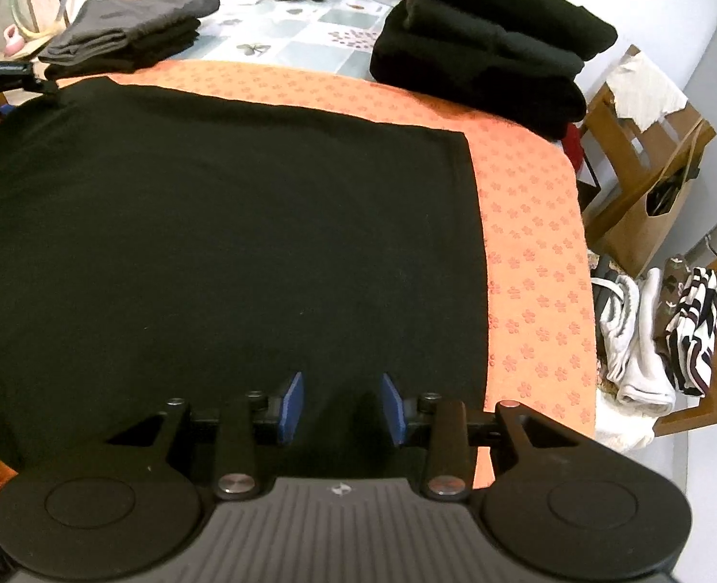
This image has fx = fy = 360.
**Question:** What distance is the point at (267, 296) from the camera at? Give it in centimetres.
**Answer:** The camera is 22 cm from the point at (267, 296).

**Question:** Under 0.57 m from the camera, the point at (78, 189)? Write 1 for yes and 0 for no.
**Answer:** 1

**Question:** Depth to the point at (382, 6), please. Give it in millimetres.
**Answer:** Around 583 mm.

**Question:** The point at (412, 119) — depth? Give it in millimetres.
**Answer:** 355 mm or so.

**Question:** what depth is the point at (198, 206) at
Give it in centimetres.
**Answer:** That's 25 cm.

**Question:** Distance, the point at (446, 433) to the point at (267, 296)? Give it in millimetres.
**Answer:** Approximately 170 mm.

